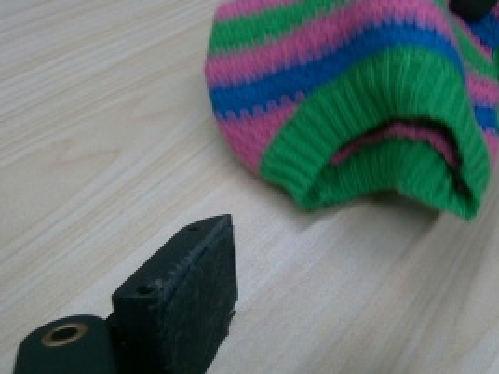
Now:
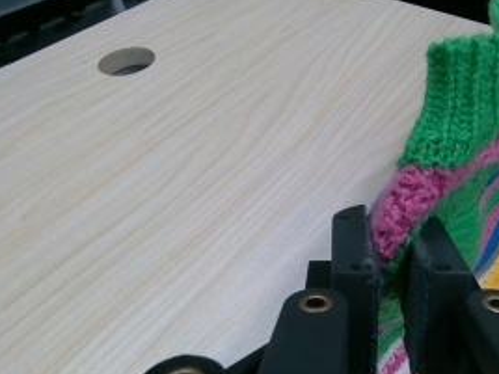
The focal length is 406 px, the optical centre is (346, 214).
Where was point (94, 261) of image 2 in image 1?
[60, 11]
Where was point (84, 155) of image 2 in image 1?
out of view
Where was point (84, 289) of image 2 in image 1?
[47, 28]
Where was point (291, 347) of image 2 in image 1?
on the gripper
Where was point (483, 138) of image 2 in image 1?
moved
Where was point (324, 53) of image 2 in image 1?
out of view
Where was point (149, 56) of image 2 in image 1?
out of view
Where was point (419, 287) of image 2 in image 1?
on the gripper
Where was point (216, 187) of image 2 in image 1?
out of view
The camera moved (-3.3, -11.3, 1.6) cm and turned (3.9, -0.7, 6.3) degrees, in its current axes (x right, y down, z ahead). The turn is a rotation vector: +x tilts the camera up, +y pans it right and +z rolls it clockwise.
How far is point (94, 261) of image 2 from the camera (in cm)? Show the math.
Match in image 1: (60, 11)
Lens distortion: small
Without the rotation = (60, 11) rotated by (-3.9, 0.7, -6.3) degrees = (57, 77)
Parallax in y = 77 - 261 = -184 px
Pixels from centre = 77 - 214 = -137 px
Depth = (focal length × move down - pixels from centre × move ahead) / parallax = (406 × (-11.3) - (-137) × 1.6) / (-184) = (-4587.8 - (-219.2)) / (-184) = -4368.6 / (-184) = 23.7 cm
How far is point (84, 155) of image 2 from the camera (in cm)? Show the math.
Match in image 1: out of view, so can't triangulate
Depth ≈ 29.0 cm
